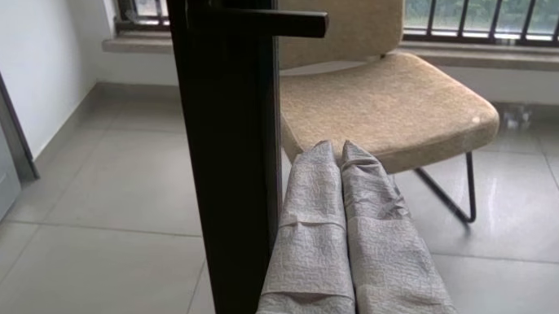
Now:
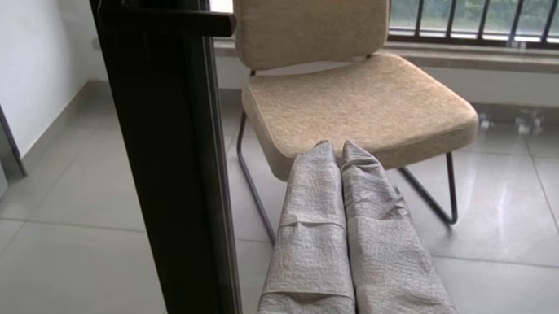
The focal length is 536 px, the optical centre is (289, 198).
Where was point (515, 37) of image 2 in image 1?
[526, 36]
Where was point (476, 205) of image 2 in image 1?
[493, 204]
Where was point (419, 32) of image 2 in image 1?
[431, 31]
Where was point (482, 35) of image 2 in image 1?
[494, 34]
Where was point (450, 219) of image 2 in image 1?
[468, 218]
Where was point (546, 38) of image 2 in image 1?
[557, 37]
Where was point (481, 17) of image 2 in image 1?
[492, 16]
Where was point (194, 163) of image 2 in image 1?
[258, 165]
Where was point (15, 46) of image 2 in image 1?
[27, 47]
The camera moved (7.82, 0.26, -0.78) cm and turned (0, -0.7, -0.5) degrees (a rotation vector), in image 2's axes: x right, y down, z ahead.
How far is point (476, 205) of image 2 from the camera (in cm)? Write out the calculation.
In image 1: (493, 204)
Lens distortion: small
Without the rotation = (493, 204) rotated by (0, 0.7, 0.5) degrees = (500, 206)
Shift in x = 500 - 476 = 24 px
Pixels from centre = 500 - 289 = 211 px
Depth = (focal length * move right - pixels from centre * move ahead) / shift = (536 * 7.82 - 211 * (-0.78)) / 24 = (4191.52 - (-164.58)) / 24 = 4356.1 / 24 = 181.5 cm
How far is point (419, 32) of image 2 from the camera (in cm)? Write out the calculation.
In image 1: (431, 31)
Lens distortion: small
Without the rotation = (431, 31) rotated by (0, 0.7, 0.5) degrees = (439, 32)
Shift in x = 439 - 419 = 20 px
Pixels from centre = 439 - 289 = 150 px
Depth = (focal length * move right - pixels from centre * move ahead) / shift = (536 * 7.82 - 150 * (-0.78)) / 20 = (4191.52 - (-117)) / 20 = 4308.52 / 20 = 215.4 cm
